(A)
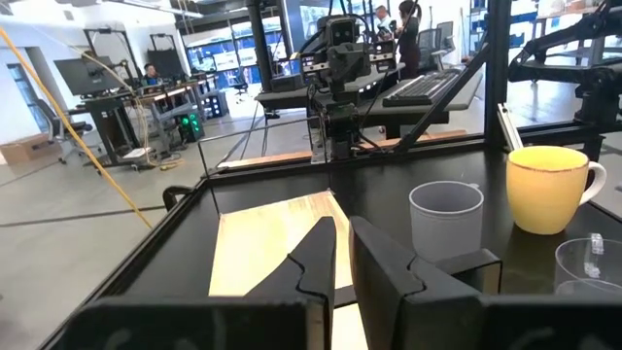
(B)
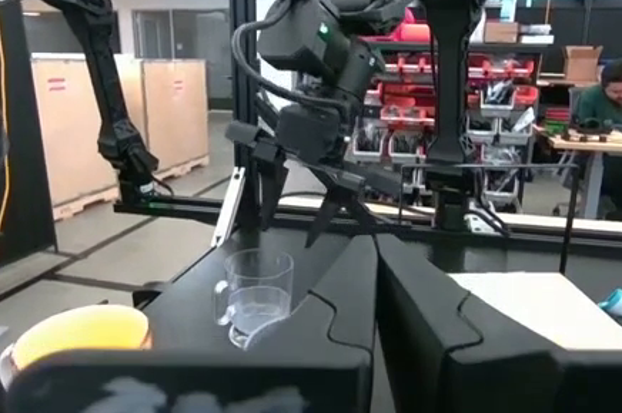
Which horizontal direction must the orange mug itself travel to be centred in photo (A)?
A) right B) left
B
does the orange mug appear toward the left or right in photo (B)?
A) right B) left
B
